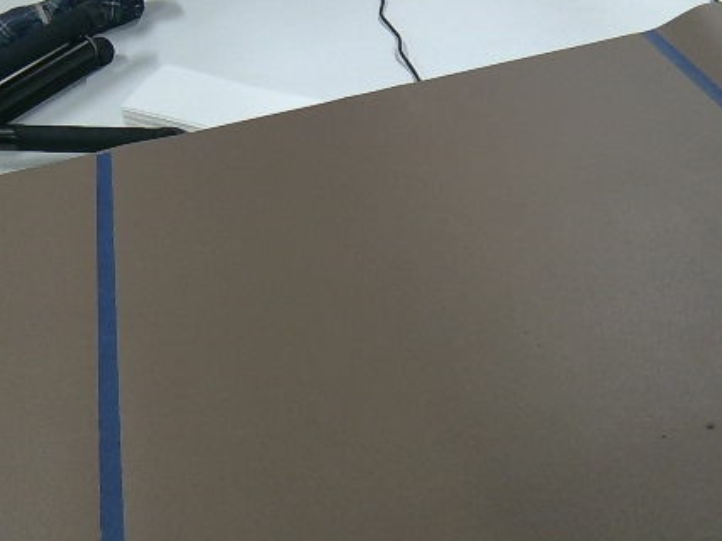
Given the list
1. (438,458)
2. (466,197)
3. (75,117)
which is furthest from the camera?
(75,117)

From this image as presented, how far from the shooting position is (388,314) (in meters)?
0.41

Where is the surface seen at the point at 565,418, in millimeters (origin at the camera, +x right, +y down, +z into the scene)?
(92, 67, 352)

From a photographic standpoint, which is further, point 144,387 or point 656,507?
point 144,387

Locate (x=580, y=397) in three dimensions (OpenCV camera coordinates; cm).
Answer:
(10.1, 5.8, 35.9)

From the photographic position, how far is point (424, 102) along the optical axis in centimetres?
54.2

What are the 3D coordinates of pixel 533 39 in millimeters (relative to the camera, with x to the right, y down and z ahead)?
(173, -232, 795)

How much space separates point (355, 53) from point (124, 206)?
1.277 ft

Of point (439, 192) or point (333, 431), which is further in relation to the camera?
point (439, 192)

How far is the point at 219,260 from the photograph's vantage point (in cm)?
45.1

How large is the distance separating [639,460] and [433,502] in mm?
91

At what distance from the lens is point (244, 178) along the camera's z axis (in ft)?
1.65

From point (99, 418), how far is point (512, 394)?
0.20m

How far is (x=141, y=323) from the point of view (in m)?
0.42

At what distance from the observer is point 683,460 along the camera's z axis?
33.1 cm

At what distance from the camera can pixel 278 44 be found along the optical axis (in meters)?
0.84

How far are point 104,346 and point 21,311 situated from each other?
6.2 cm

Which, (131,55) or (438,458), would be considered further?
(131,55)

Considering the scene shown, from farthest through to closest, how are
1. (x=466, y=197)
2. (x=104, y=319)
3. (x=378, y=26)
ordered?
(x=378, y=26) → (x=466, y=197) → (x=104, y=319)

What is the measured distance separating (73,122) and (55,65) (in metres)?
0.07

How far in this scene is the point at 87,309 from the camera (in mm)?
433

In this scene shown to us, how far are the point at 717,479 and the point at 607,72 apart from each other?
1.042ft

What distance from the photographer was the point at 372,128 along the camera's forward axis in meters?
0.53
